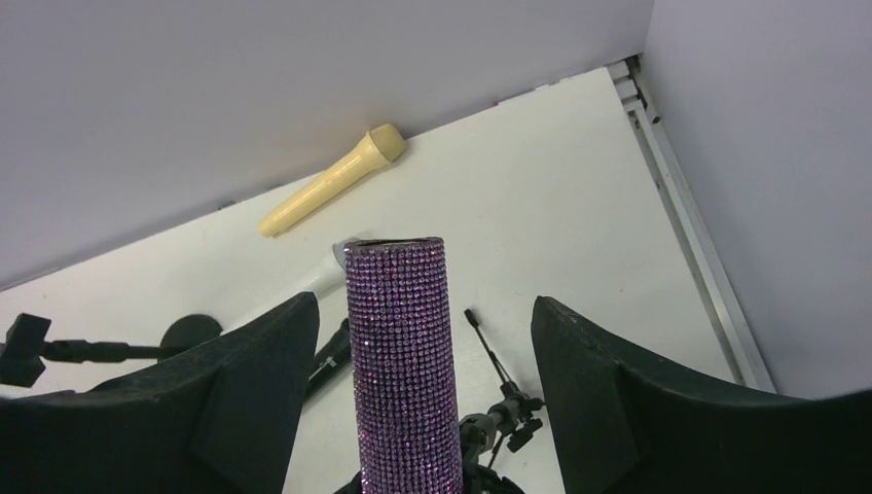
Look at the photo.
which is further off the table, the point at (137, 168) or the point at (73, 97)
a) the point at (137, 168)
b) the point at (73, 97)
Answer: b
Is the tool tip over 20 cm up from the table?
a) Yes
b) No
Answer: a
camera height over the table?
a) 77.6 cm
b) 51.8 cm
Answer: b
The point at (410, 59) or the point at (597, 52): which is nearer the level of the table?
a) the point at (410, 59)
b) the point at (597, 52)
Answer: b
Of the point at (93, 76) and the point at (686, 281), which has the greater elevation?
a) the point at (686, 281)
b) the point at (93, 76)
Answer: b
